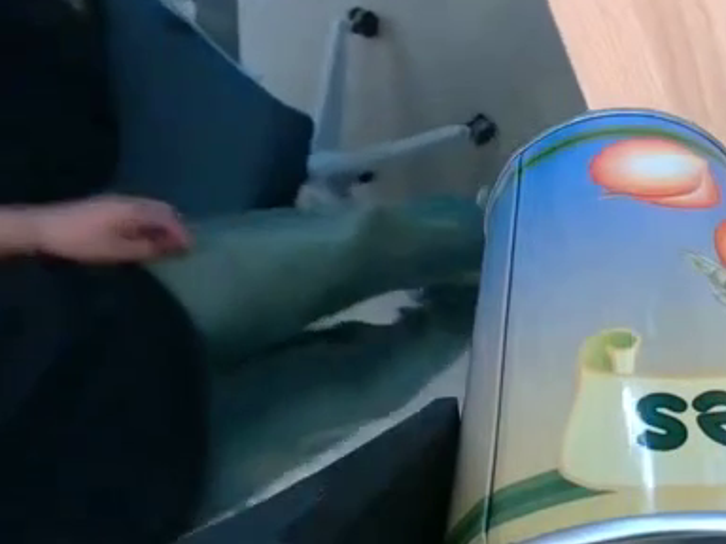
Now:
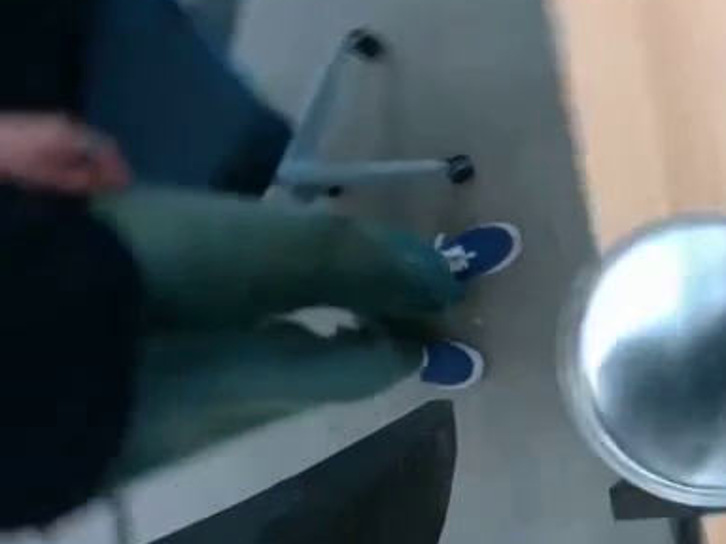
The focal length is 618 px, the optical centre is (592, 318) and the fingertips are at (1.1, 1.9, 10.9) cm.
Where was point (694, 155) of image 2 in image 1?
[691, 50]
